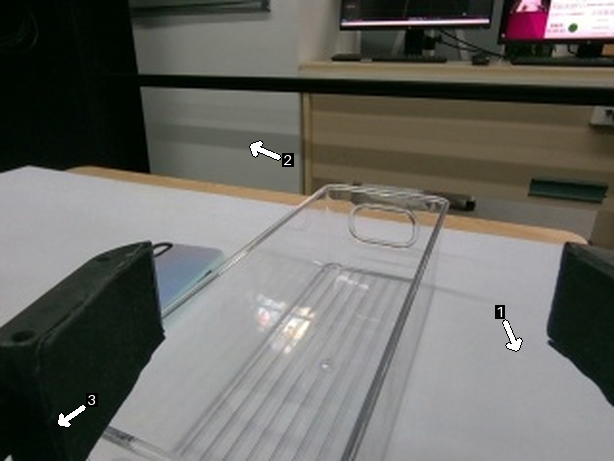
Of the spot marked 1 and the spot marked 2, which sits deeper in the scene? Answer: the spot marked 2
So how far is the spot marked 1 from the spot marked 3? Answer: 10.6 in
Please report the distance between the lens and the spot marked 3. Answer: 2.5 in
